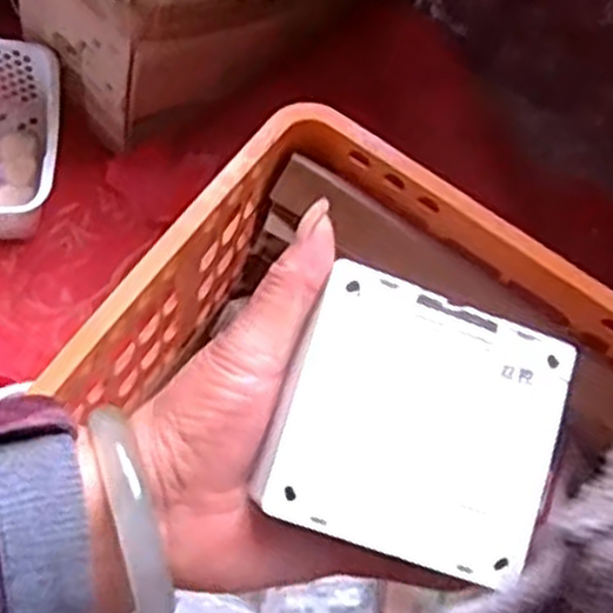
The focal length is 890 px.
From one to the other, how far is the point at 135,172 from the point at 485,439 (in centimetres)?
65.7

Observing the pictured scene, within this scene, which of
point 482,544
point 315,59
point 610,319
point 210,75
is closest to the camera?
point 482,544

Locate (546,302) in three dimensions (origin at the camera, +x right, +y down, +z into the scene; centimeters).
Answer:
(16.6, -0.5, 65.4)

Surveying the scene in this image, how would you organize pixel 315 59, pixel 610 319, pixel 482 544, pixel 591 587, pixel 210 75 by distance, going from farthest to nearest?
pixel 315 59 > pixel 210 75 > pixel 610 319 > pixel 482 544 > pixel 591 587

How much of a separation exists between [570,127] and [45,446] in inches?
32.58

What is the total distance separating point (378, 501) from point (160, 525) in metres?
0.074

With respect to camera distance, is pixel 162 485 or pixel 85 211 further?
pixel 85 211

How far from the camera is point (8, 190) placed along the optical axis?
850 mm

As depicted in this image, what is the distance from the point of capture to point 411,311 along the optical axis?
0.324 m

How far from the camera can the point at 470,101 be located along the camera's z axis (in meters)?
1.044

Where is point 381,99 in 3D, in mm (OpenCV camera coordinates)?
(89, -245, 1048)

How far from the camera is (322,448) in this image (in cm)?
31.1

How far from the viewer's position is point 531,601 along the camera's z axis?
30.2 centimetres

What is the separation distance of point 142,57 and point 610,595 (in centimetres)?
60.6

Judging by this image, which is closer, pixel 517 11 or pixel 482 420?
pixel 482 420

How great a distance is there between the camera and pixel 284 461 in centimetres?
30.6

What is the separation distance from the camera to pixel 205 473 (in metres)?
0.308

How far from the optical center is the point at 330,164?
0.660 metres

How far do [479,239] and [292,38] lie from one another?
37.1 centimetres

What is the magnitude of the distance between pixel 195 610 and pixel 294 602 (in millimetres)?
77

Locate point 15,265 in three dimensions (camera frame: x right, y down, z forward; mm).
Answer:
(-287, -40, 859)

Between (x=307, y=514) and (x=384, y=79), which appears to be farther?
(x=384, y=79)

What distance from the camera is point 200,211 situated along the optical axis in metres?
0.600
